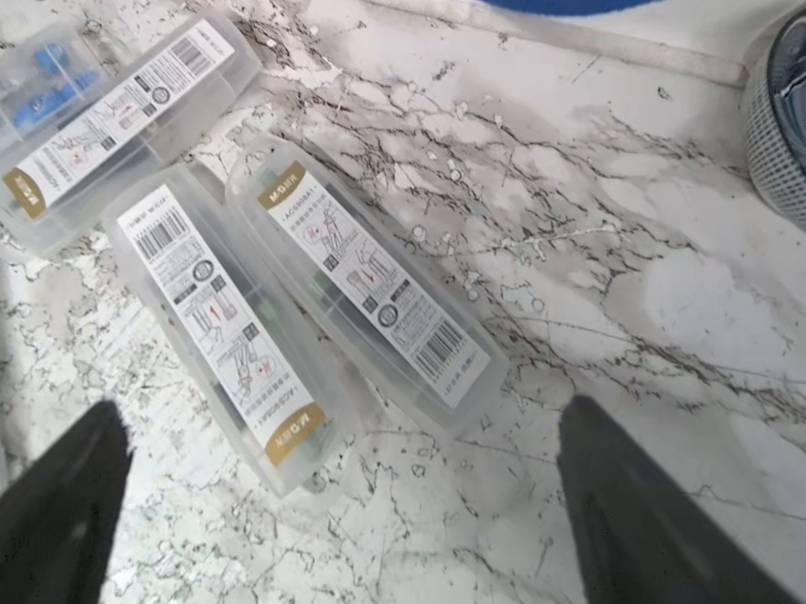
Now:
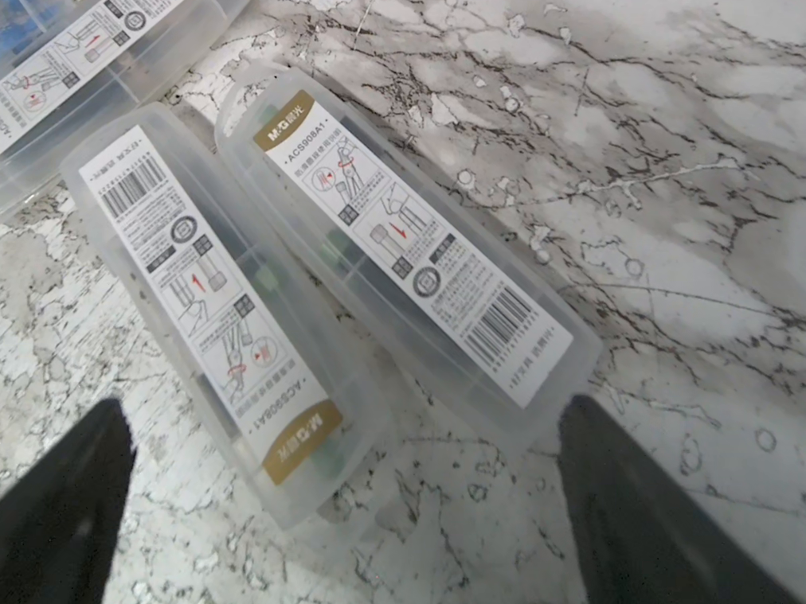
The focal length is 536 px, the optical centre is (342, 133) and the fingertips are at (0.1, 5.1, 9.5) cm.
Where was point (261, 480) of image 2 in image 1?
[262, 462]
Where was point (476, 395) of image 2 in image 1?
[421, 400]
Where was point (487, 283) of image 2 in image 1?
[432, 317]
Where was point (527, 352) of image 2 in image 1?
[458, 368]
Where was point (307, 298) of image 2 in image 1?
[296, 324]
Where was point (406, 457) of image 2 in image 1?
[367, 445]
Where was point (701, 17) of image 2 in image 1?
[598, 112]
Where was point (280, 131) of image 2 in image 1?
[279, 194]
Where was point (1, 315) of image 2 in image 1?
[46, 334]
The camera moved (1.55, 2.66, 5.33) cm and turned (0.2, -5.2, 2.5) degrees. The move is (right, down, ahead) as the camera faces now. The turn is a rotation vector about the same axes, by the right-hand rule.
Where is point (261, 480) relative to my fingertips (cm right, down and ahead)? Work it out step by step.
Same point in image 1: (262, 462)
Lens distortion: small
Corrected for the turn = (262, 462) rotated by (-0.2, 5.2, -2.5) degrees = (325, 464)
Shift in x = 325 − 261 = 64 px
Pixels from centre = 325 − 342 = -17 px
Depth = (focal length × move right − pixels from centre × move ahead) / shift = (536 × 1.55 − (-17) × 5.33) / 64 = (830.8 − (-90.61)) / 64 = 921.41 / 64 = 14.4 cm
Right of the camera ≈ -2.2 cm
Down from the camera ≈ 8.7 cm
From the fingertips = (right, down, depth) − fingertips = (-2.2, 8.7, 14.4) − (0.1, 5.1, 9.5) = (-2.3, 3.6, 4.9) cm
Is that point where the fingertips would close? no
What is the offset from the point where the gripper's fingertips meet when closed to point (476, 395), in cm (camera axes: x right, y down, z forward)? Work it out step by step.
Same point in image 1: (421, 400)
Lens distortion: small
Corrected for the turn = (421, 400) rotated by (-0.2, 5.2, -2.5) degrees = (484, 403)
Shift in x = 484 − 476 = 8 px, too small to triangulate
Depth by eye ≈ 14.9 cm
Right of the camera ≈ 3.7 cm
Down from the camera ≈ 6.8 cm
From the fingertips = (right, down, depth) − fingertips = (3.7, 6.8, 14.9) − (0.1, 5.1, 9.5) = (3.6, 1.7, 5.4) cm
Is that point where the fingertips would close? no
